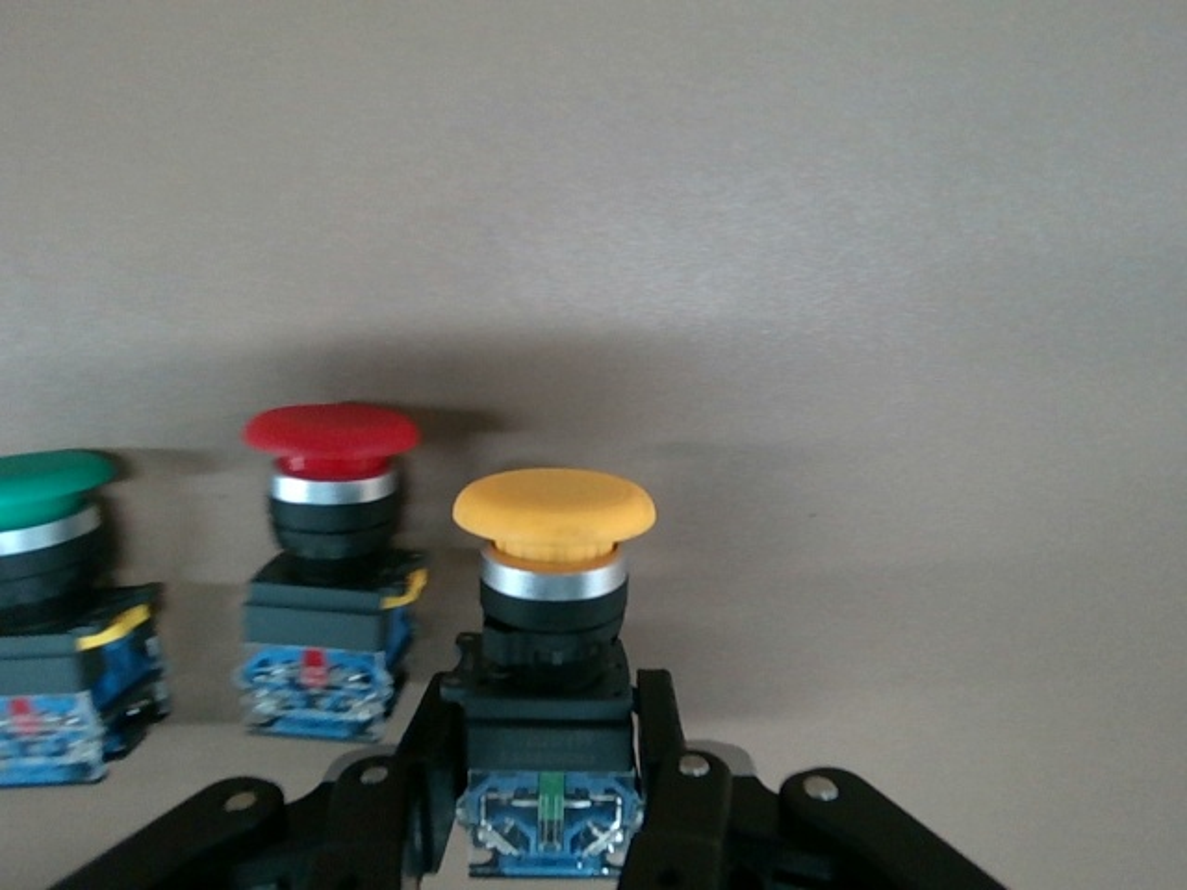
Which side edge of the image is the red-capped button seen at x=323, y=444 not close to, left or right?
right
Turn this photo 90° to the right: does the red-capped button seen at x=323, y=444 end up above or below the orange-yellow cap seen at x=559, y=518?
above
